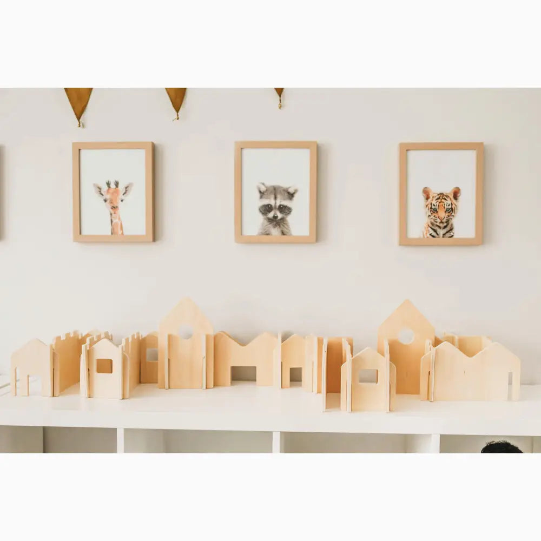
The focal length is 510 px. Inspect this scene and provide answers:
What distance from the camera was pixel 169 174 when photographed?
63.0 inches

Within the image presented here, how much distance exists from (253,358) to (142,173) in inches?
26.0

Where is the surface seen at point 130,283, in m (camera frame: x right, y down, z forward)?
(-0.44, 0.04, 1.62)

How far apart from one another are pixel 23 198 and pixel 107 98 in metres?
0.41

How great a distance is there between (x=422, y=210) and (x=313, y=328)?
0.49 metres

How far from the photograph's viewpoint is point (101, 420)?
1.25 metres

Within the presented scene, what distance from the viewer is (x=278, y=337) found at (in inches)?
58.0

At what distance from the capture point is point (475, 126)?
1.55 meters

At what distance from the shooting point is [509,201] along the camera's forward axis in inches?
61.1

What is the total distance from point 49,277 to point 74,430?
49cm

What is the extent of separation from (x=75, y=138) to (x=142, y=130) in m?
0.21

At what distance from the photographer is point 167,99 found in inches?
62.5

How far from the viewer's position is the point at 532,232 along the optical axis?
155 centimetres

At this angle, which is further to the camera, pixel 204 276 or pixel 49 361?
pixel 204 276

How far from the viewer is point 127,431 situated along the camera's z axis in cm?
128

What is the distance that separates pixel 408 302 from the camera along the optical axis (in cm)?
144

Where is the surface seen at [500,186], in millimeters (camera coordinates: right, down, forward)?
(695, -254, 1552)

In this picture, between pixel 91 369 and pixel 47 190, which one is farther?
pixel 47 190

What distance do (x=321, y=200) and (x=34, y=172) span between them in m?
0.91

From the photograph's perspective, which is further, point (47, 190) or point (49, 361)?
point (47, 190)

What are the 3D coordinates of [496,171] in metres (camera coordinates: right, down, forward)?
(0.68, -0.30, 1.55)
